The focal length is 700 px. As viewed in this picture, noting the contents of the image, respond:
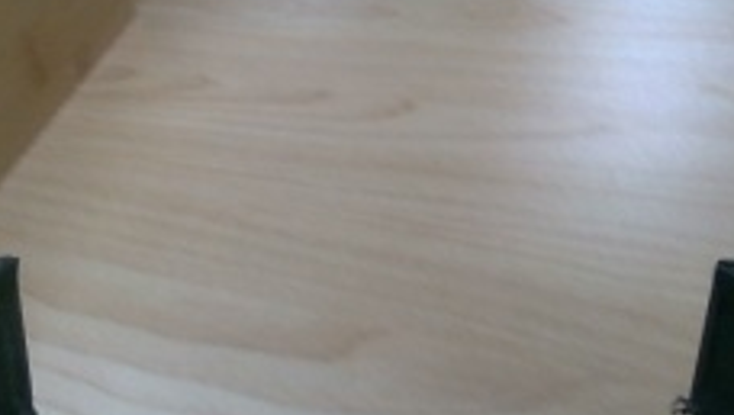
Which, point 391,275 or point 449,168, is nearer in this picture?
point 391,275

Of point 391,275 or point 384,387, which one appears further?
point 391,275

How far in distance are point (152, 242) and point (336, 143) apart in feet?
0.236

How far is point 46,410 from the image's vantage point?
181mm

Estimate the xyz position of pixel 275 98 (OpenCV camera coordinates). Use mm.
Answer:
(-35, -41, 266)

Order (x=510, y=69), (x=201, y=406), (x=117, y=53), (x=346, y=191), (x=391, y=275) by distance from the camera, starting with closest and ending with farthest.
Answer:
(x=201, y=406) < (x=391, y=275) < (x=346, y=191) < (x=510, y=69) < (x=117, y=53)

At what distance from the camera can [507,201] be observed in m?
0.220

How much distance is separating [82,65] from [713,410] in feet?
0.880

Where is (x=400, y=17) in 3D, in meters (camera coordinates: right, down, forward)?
(0.013, -0.078, 0.296)

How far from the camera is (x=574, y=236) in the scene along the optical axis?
20.9 centimetres

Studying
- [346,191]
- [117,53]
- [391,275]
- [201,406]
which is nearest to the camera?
[201,406]

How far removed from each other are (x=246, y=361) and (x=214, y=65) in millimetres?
142

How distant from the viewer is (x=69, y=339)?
0.197m

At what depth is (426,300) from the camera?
19.8 centimetres

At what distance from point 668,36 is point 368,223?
0.137 metres

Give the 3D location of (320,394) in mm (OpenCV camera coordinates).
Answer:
(-12, 49, 181)

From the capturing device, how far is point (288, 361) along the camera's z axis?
18.8 cm

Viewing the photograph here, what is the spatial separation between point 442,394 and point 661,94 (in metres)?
0.135

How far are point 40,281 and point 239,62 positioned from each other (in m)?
0.121

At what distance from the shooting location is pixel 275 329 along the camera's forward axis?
7.67 inches

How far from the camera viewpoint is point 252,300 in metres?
0.202

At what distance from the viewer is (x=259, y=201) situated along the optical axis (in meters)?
0.229

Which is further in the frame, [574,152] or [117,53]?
[117,53]
